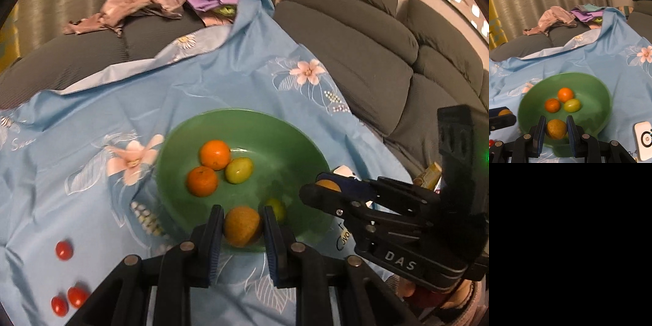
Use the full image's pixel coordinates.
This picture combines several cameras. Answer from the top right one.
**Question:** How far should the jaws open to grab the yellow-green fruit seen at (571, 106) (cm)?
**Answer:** 4.9 centimetres

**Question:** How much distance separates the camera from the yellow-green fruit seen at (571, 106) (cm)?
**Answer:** 24.5 centimetres

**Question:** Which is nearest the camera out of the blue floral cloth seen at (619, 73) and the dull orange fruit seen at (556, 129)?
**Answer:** the dull orange fruit

